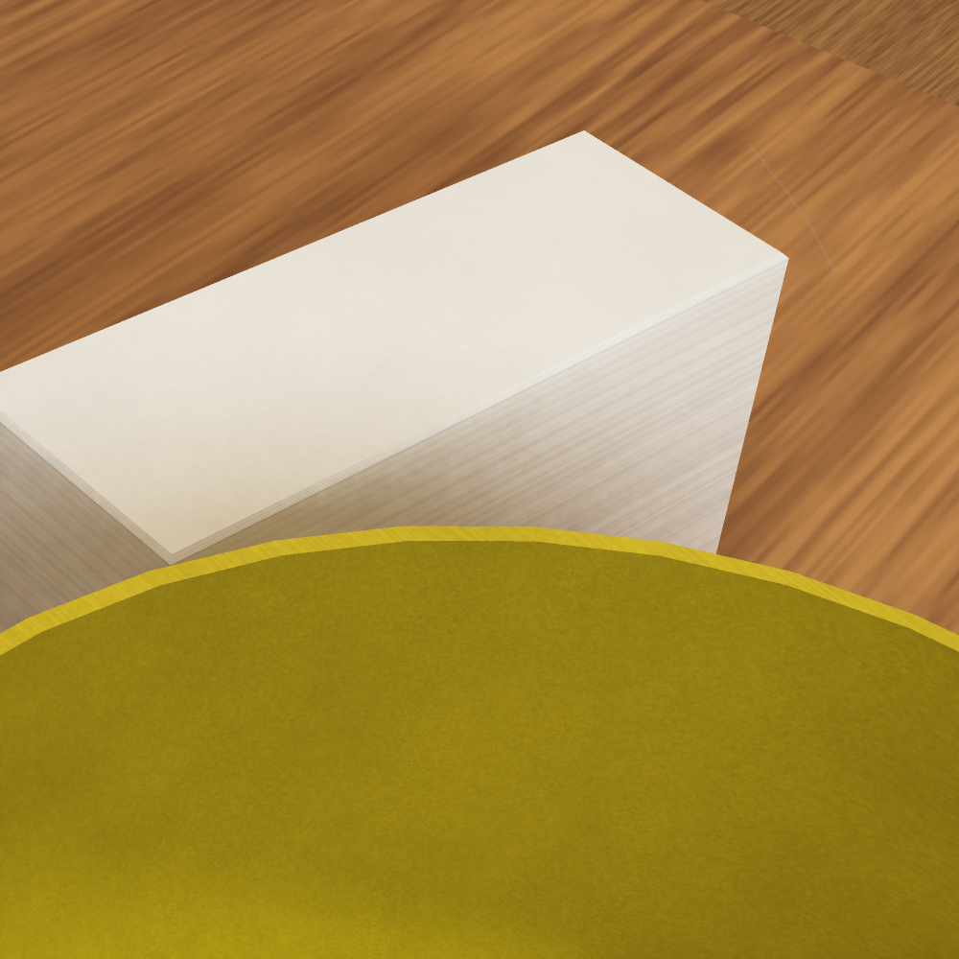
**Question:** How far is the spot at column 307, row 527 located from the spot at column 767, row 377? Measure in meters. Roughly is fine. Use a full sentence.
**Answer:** The direct distance between the spot at column 307, row 527 and the spot at column 767, row 377 works out to 0.20 m.

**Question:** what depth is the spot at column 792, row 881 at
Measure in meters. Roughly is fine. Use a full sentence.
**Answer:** The depth of the spot at column 792, row 881 is 0.35 m.

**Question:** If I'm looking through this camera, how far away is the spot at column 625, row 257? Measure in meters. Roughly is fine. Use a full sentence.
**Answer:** Seen from the camera, the spot at column 625, row 257 lies at a depth of 0.45 m.

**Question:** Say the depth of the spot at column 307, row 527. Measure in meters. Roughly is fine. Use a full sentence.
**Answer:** The range from the camera to the spot at column 307, row 527 is 0.39 m.

